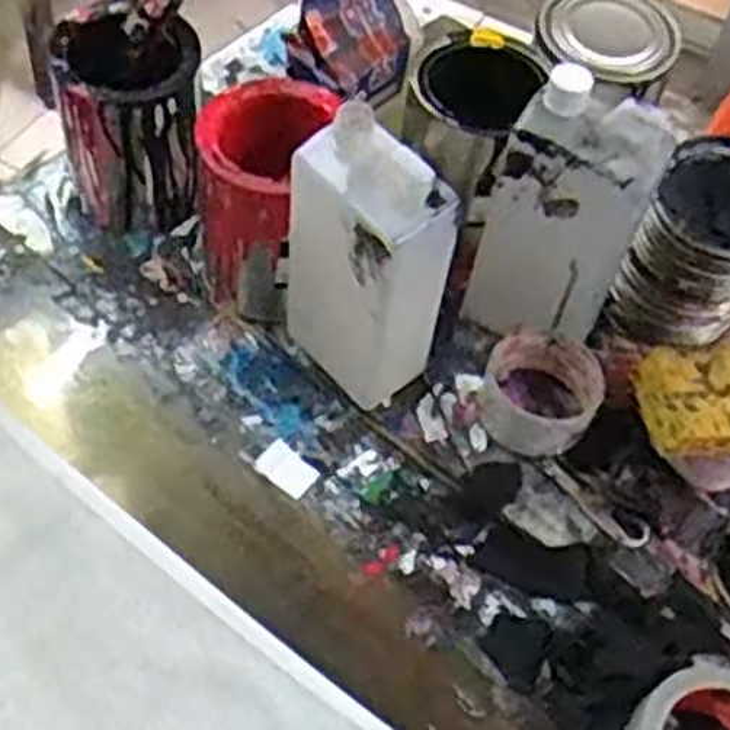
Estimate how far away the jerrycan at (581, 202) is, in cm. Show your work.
Endpoints: (599, 83), (486, 330)
Real span ≈ 18.6 cm
Span in the image = √((599 − 486)² + (330 − 83)²) = 272 px
Focal length ≈ 1040 px
Distance from the camera = focal length × real span / span in the image = 1040 × 18.6 / 272 = 71.1 cm
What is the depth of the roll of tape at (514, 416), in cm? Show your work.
Endpoints: (477, 393), (605, 393)
Real span ≈ 9.2 cm
Span in the image = 605 − 477 = 128 px
Distance from the camera = focal length × real span / span in the image = 1040 × 9.2 / 128 = 74.8 cm
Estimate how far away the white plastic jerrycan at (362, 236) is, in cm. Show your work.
Endpoints: (370, 107), (358, 405)
Real span ≈ 19.9 cm
Span in the image = √((370 − 358)² + (405 − 107)²) = 298 px
Distance from the camera = focal length × real span / span in the image = 1040 × 19.9 / 298 = 69.4 cm
